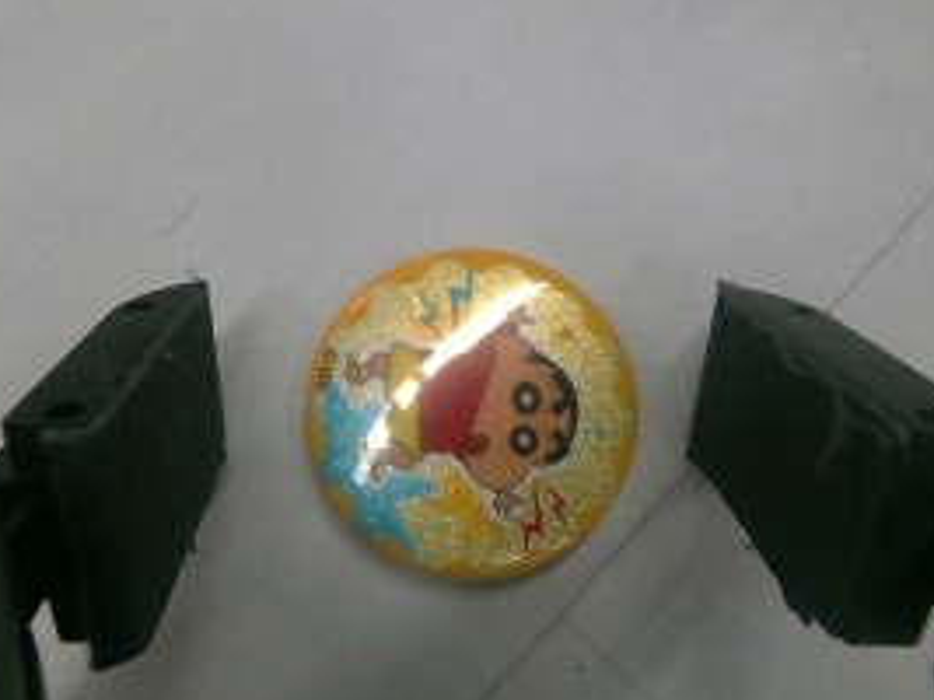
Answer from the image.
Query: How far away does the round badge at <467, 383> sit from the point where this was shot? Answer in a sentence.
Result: The z-distance from the camera to the round badge at <467, 383> is 9.9 centimetres.
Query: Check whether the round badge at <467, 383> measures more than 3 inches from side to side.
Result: No
